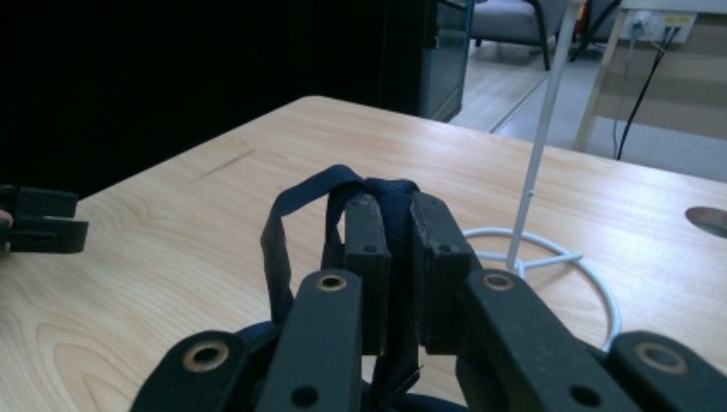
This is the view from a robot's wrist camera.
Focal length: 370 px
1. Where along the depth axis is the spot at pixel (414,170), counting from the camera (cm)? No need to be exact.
Around 42 centimeters.
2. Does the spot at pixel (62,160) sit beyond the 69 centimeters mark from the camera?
yep
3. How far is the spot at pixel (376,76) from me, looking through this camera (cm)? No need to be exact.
About 137 centimeters from the camera.
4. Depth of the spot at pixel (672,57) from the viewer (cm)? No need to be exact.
Approximately 114 centimeters.
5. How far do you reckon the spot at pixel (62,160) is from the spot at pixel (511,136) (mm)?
They're about 1869 millimeters apart.
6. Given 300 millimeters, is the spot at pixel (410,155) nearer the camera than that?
nope
